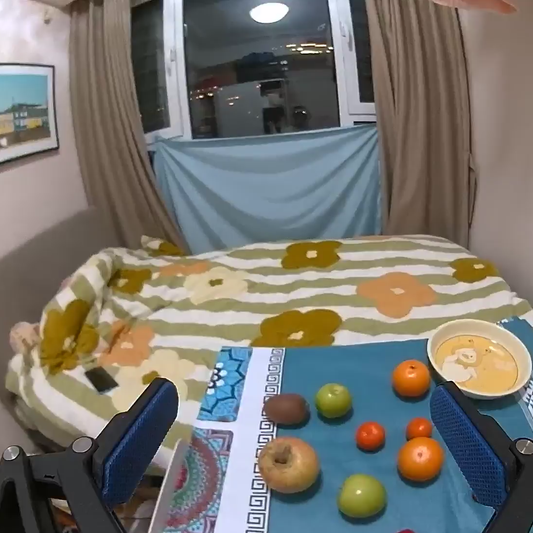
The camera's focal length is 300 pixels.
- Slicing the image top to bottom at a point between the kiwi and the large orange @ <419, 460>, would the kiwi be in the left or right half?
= left
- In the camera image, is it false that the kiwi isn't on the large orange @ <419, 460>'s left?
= yes
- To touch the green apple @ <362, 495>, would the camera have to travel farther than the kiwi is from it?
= no
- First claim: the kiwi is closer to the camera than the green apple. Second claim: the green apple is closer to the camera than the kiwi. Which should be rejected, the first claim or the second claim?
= the first claim
